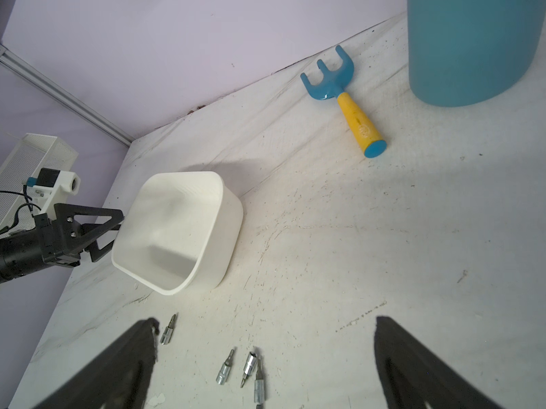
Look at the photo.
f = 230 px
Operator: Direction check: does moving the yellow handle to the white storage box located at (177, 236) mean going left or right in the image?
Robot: left
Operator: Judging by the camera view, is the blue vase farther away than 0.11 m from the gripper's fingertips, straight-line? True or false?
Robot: true
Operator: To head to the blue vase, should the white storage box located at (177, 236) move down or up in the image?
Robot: up
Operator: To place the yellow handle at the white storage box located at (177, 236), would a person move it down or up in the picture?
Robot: down
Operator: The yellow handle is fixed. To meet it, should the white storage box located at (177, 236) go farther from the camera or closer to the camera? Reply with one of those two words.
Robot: closer
